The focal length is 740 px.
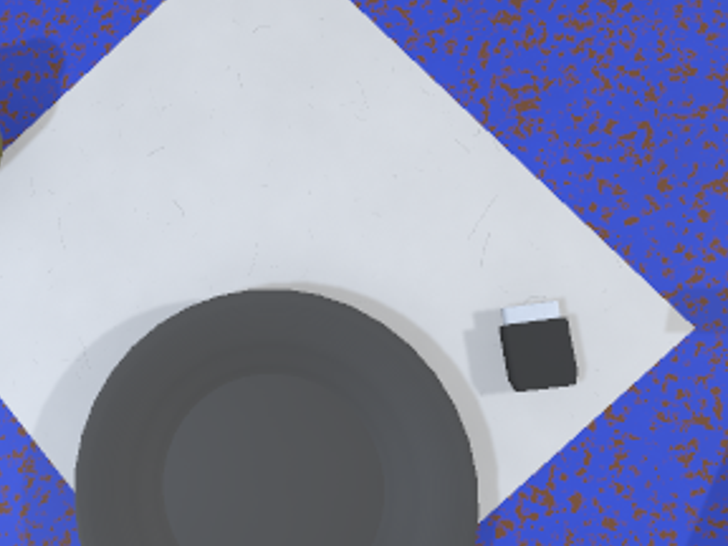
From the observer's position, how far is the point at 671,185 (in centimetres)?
39.5

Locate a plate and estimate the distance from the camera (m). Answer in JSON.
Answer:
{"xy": [276, 499], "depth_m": 0.368}

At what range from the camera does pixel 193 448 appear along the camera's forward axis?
0.370m

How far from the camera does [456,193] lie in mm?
392

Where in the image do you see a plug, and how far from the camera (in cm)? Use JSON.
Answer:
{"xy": [537, 347], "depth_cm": 37.3}

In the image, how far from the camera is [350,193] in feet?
1.284

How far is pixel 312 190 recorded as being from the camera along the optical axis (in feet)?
1.283
